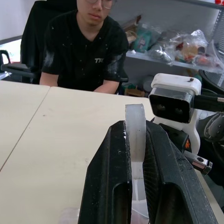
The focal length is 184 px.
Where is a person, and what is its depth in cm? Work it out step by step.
Position in the image: (84, 46)
Endpoints: (45, 39), (128, 49)
Apparent span = √((128 - 45)² + (49 - 39)²) = 84 px
Actual span ≈ 39.5 cm
Depth = focal length × actual span / apparent span = 184 × 39.5 / 84 = 86.5 cm
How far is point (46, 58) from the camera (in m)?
0.856
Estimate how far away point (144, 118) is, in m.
0.087
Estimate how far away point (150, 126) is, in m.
0.089
